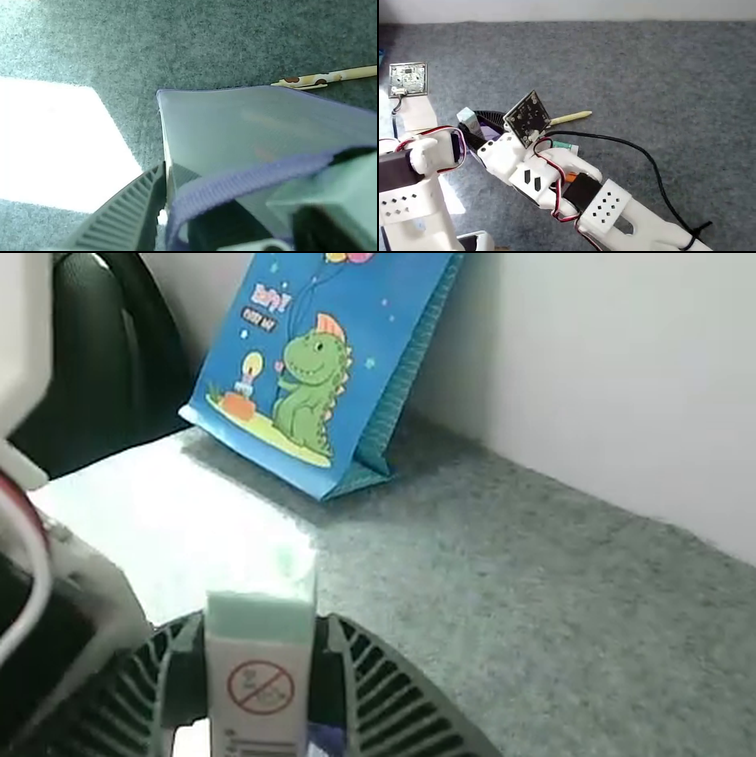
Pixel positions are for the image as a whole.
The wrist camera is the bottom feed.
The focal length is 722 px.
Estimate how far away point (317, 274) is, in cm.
52.6
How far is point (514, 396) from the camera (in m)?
0.530
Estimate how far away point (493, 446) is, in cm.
57.1
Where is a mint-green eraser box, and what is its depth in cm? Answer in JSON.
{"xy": [259, 726], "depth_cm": 12.6}
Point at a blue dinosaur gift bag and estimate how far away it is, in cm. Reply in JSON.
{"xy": [338, 317], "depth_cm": 51.2}
